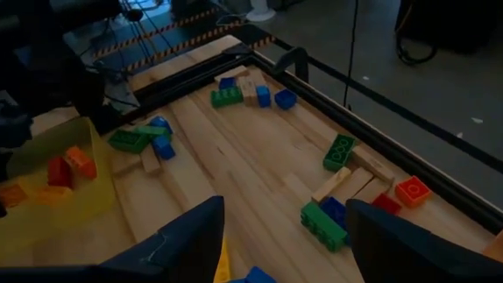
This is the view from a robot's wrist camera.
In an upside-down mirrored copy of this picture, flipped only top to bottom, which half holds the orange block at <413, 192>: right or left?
right
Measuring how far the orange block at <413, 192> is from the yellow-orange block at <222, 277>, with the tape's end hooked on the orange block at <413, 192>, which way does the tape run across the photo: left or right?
left
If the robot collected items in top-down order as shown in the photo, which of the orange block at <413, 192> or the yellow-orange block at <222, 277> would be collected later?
the yellow-orange block
